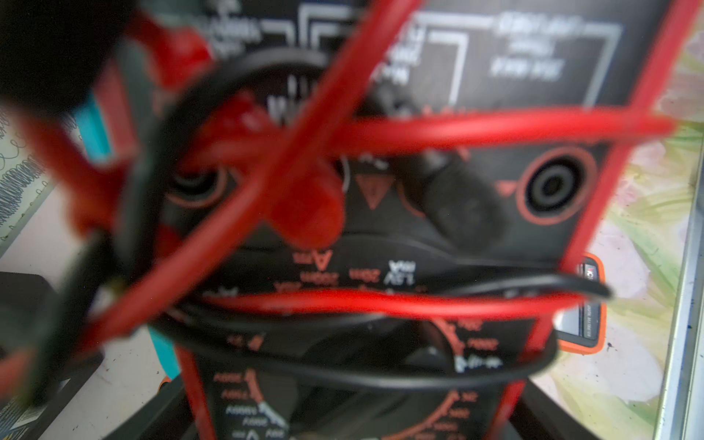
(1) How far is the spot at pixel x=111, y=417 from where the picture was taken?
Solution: roughly 253 mm
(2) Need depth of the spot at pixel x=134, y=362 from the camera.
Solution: roughly 265 mm
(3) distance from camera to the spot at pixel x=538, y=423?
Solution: roughly 62 mm
